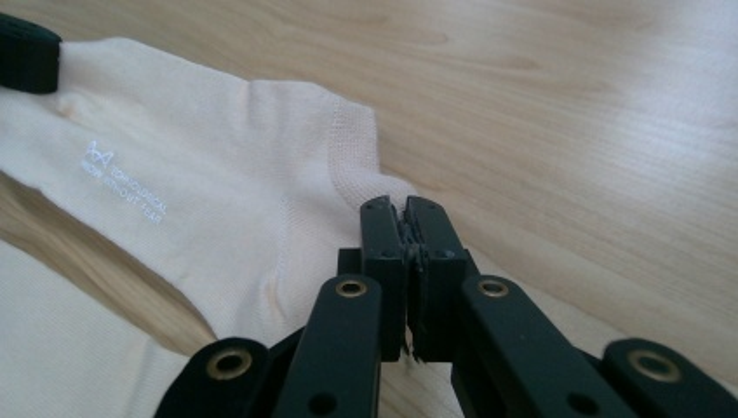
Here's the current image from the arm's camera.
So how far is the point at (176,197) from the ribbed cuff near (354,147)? 0.062 m
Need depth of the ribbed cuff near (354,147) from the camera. 0.121 m
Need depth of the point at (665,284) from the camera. 0.120 m
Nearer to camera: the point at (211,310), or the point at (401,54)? the point at (211,310)
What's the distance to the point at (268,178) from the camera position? 0.124 m
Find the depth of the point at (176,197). 0.126 m
